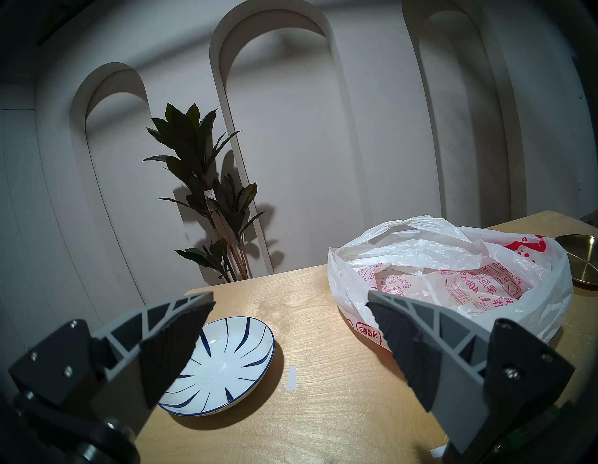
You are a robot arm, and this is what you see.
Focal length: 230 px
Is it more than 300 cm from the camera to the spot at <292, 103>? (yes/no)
no
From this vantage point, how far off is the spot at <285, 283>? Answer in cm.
59.5 cm
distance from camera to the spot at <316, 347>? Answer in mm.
357 mm
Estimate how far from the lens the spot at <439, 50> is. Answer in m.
1.397 m
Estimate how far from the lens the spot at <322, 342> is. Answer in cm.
36.5 cm
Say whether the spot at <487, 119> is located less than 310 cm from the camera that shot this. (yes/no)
yes
